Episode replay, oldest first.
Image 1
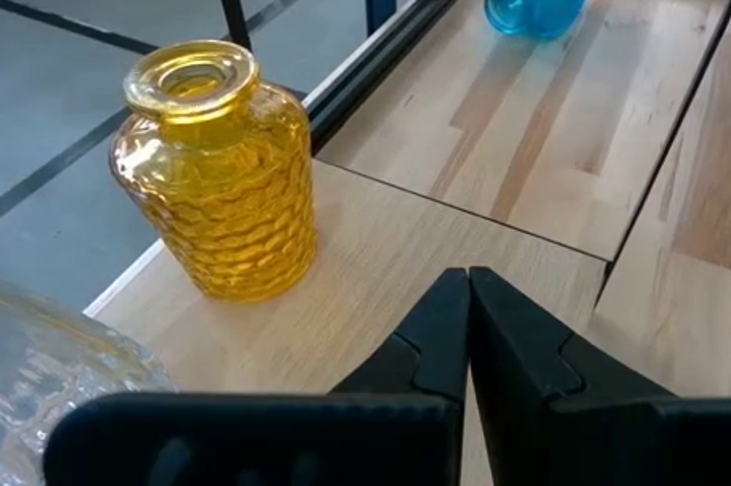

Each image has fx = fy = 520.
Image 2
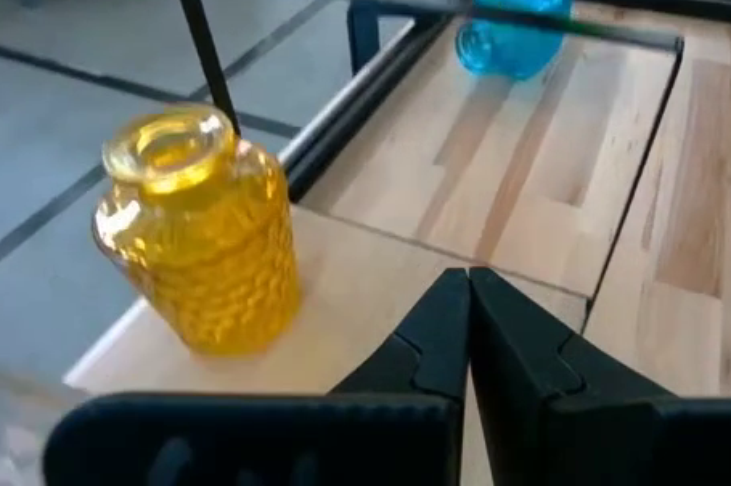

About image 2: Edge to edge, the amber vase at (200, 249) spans 73 mm.
